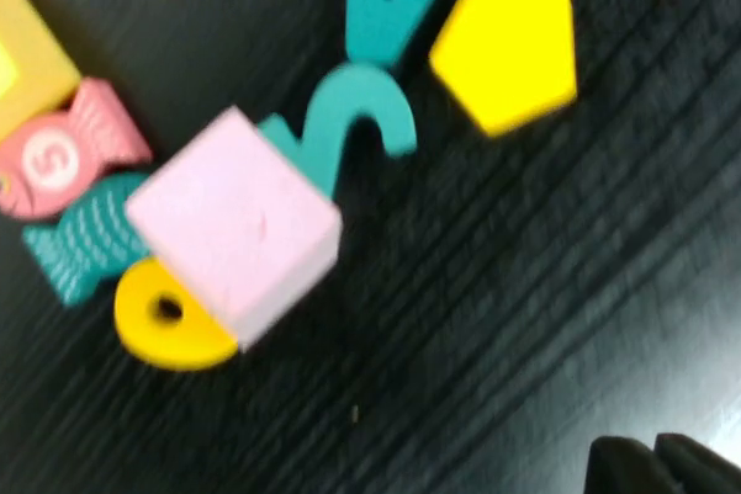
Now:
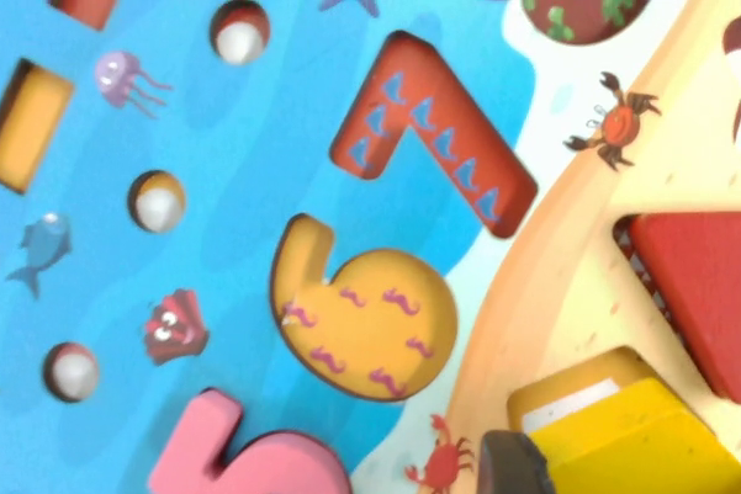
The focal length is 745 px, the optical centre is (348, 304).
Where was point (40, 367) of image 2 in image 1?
out of view
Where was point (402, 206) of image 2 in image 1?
out of view
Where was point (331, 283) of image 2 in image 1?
out of view
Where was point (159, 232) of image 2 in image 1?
out of view
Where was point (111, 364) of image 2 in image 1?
out of view
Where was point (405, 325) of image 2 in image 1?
out of view
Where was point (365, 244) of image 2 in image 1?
out of view
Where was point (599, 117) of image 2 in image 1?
out of view
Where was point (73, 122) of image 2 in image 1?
out of view
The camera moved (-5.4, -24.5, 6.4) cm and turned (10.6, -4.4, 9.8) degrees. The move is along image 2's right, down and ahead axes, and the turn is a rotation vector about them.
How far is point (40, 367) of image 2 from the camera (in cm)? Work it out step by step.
Same point in image 1: out of view, so can't triangulate
Depth ≈ 13.5 cm
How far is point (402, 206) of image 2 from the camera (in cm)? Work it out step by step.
Same point in image 1: out of view, so can't triangulate
Depth ≈ 12.7 cm
